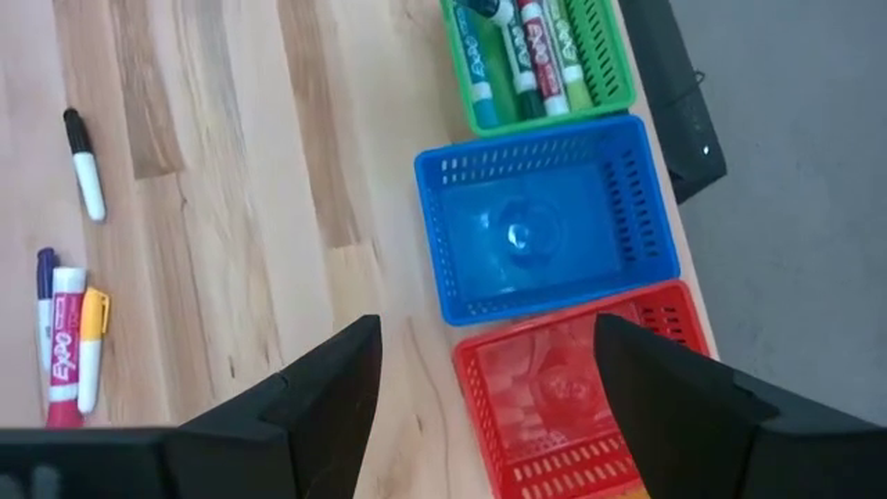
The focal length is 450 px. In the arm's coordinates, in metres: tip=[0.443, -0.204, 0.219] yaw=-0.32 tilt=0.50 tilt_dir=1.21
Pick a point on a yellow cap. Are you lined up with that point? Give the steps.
Yellow cap: at (97, 302)
Where the gripper would land: (456, 322)
Error right in the picture ≈ -0.258 m
Error up in the picture ≈ 0.010 m
Picture right, in the arm's axes = (cos(yaw), sin(yaw)) = (cos(-0.32), sin(-0.32)) = (0.949, -0.315)
Picture up, in the arm's axes = (-sin(yaw), cos(yaw)) = (0.315, 0.949)
Move = error right * picture right + error up * picture up = -0.258 * (0.949, -0.315) + 0.010 * (0.315, 0.949) = (-0.242, 0.091) m
New position = tip + move = (0.443, -0.204) + (-0.242, 0.091) = (0.201, -0.113) m
Length of the move = sqrt((-0.242)^2 + 0.091^2) = 0.259 m
Lined up (within 0.02 m)? 0.259 >= 0.02, so no
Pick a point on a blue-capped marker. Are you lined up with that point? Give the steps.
Blue-capped marker: at (47, 261)
Where the gripper would land: (456, 322)
Error right in the picture ≈ -0.300 m
Error up in the picture ≈ 0.041 m
Picture right, in the arm's axes = (cos(yaw), sin(yaw)) = (cos(-0.32), sin(-0.32)) = (0.949, -0.315)
Picture up, in the arm's axes = (-sin(yaw), cos(yaw)) = (0.315, 0.949)
Move = error right * picture right + error up * picture up = -0.300 * (0.949, -0.315) + 0.041 * (0.315, 0.949) = (-0.272, 0.133) m
New position = tip + move = (0.443, -0.204) + (-0.272, 0.133) = (0.171, -0.071) m
Length of the move = sqrt((-0.272)^2 + 0.133^2) = 0.303 m
Lined up (within 0.02 m)? 0.303 >= 0.02, so no
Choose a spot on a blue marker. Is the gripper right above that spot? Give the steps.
Blue marker: at (476, 61)
Where the gripper would land: (456, 322)
Error right in the picture ≈ 0.015 m
Error up in the picture ≈ 0.190 m
Picture right, in the arm's axes = (cos(yaw), sin(yaw)) = (cos(-0.32), sin(-0.32)) = (0.949, -0.315)
Picture up, in the arm's axes = (-sin(yaw), cos(yaw)) = (0.315, 0.949)
Move = error right * picture right + error up * picture up = 0.015 * (0.949, -0.315) + 0.190 * (0.315, 0.949) = (0.074, 0.176) m
New position = tip + move = (0.443, -0.204) + (0.074, 0.176) = (0.517, -0.028) m
Length of the move = sqrt(0.074^2 + 0.176^2) = 0.191 m
Lined up (within 0.02 m)? 0.191 >= 0.02, so no
